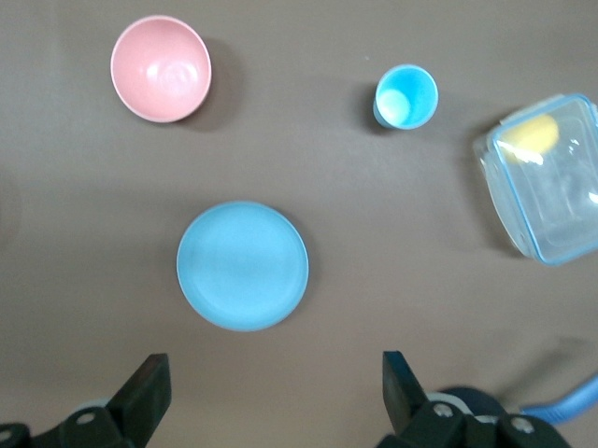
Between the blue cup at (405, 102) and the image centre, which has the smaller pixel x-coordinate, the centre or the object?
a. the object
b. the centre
b
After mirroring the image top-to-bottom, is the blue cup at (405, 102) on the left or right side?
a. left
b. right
b
